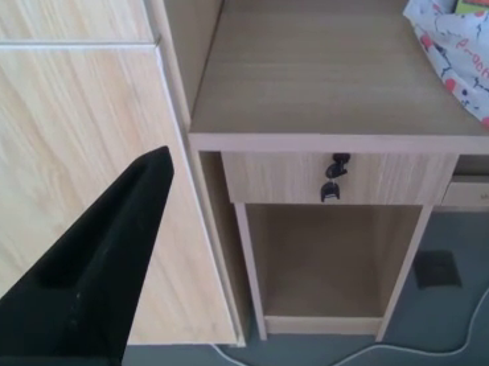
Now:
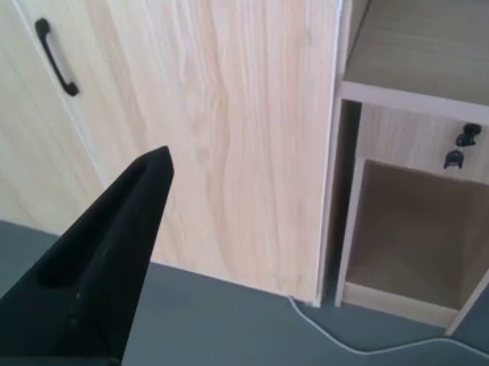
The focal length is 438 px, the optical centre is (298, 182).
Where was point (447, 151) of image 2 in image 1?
[321, 183]
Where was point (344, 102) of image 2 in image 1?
[201, 153]
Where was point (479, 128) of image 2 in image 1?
[347, 156]
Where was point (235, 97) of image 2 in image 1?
[76, 168]
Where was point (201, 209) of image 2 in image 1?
hidden
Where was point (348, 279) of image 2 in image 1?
[266, 313]
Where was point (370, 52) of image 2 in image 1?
[219, 91]
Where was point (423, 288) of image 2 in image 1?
[344, 303]
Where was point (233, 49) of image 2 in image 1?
[53, 119]
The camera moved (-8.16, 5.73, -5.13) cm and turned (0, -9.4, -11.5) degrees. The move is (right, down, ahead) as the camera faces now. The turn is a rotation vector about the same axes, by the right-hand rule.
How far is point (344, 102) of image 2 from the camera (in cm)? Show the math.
In image 1: (201, 153)
Lens distortion: small
With the camera's turn undone = (201, 153) rotated by (0, 9.4, 11.5) degrees = (281, 142)
Disparity in x = 281 - 344 = -63 px
Pixels from centre = 281 - 298 = -17 px
Depth = (focal length * move right - pixels from centre * move ahead) / disparity = (438 * (-8.16) - (-17) * (-5.13)) / (-63) = (-3574.08 - 87.21) / (-63) = -3661.29 / (-63) = 58.1 cm
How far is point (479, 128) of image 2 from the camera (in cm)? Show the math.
In image 1: (347, 156)
Lens distortion: small
With the camera's turn undone = (347, 156) rotated by (0, 9.4, 11.5) degrees = (426, 173)
Disparity in x = 426 - 479 = -53 px
Pixels from centre = 426 - 298 = 128 px
Depth = (focal length * move right - pixels from centre * move ahead) / disparity = (438 * (-8.16) - 128 * (-5.13)) / (-53) = (-3574.08 - (-656.64)) / (-53) = -2917.44 / (-53) = 55.0 cm
